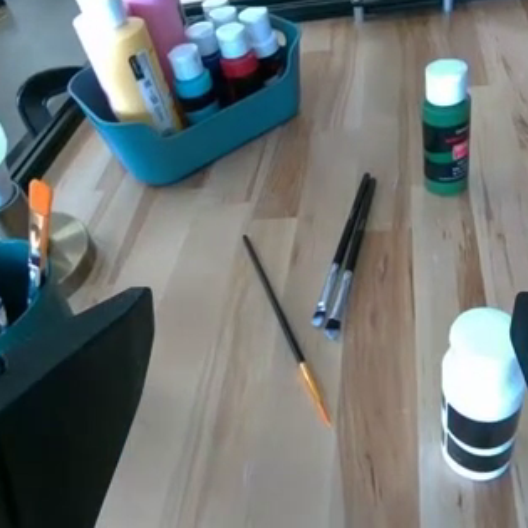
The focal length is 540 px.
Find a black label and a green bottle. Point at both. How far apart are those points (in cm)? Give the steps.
Black label: at (478, 434), depth ≈ 23.2 cm
Green bottle: at (445, 111), depth ≈ 36.8 cm
Difference across the image ≈ 17.1 cm
Depth difference = 36.8 − 23.2 = 13.6 cm
Total distance = √(difference across the image² + depth difference²) = √(17.1² + 13.6²) = 21.8 cm
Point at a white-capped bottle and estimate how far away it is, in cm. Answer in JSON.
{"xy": [481, 371], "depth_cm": 20.9}
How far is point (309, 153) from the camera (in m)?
0.493
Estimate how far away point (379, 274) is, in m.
0.373
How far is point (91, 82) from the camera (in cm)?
50.6
